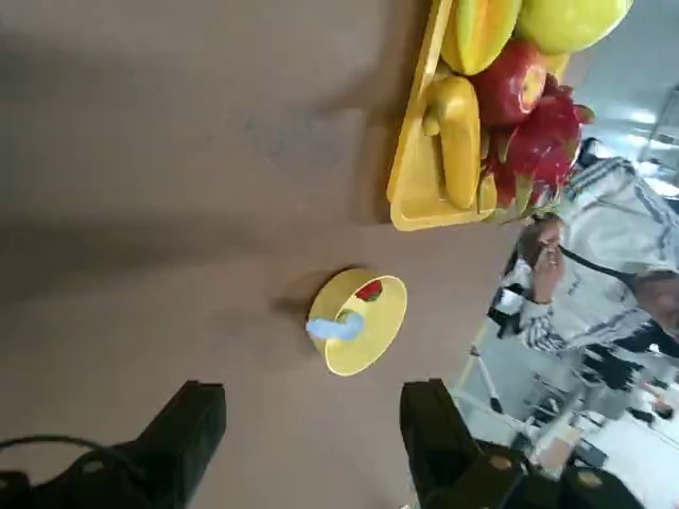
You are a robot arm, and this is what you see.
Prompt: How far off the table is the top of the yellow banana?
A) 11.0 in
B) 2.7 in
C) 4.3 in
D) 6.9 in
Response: B

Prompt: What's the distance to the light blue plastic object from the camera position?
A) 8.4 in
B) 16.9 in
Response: B

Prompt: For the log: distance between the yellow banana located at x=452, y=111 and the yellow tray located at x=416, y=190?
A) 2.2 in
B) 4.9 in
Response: B

